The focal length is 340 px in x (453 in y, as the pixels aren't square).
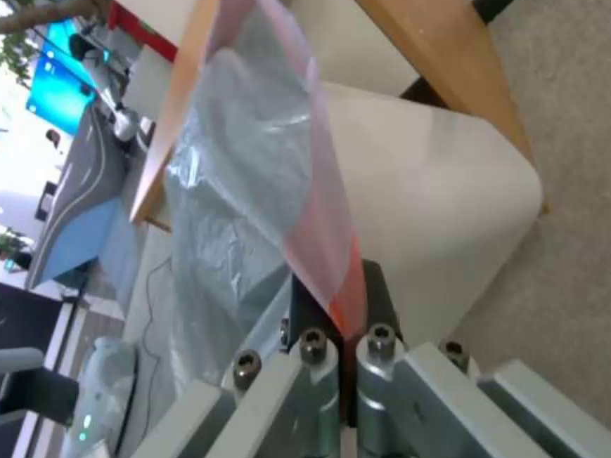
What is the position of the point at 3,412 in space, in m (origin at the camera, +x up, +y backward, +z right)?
(-0.663, -1.648, -1.451)

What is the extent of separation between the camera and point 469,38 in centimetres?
51.1

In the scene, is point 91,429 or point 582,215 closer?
point 582,215

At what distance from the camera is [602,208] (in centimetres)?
42.4

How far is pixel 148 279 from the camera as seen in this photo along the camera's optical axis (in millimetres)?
2058

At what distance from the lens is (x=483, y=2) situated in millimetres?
622

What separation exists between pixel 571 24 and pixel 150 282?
6.754 feet

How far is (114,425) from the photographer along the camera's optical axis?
1.677 meters

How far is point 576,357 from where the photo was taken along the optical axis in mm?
410

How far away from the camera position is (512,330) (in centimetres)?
47.1

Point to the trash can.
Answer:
[432,205]

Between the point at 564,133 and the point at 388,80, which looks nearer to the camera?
the point at 388,80

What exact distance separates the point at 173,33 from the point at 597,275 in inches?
30.26

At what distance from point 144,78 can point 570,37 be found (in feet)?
3.436

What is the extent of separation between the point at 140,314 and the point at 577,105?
6.883 feet

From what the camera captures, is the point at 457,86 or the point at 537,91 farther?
the point at 537,91

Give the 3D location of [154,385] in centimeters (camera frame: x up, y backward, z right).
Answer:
(-53.7, -156.7, -68.8)

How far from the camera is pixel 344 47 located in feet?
1.101
